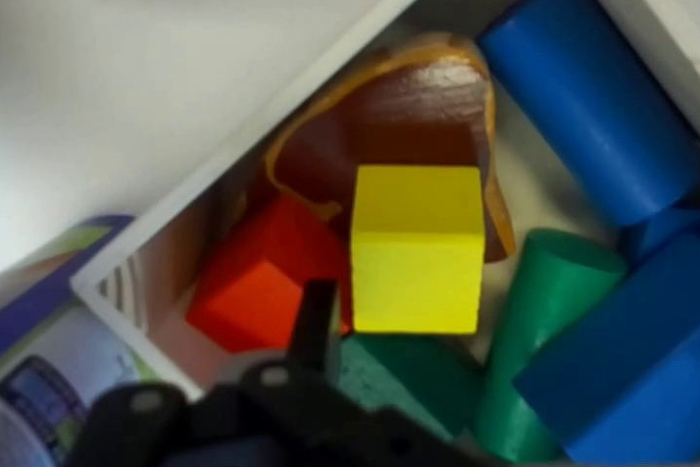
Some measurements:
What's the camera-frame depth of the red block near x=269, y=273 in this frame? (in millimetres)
It's about 170 millimeters away.
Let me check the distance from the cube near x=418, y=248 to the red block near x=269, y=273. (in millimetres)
That's roughly 37 millimeters.
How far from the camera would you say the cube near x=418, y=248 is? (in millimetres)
Its depth is about 161 millimeters.
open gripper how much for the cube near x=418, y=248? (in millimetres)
Around 30 millimeters across.
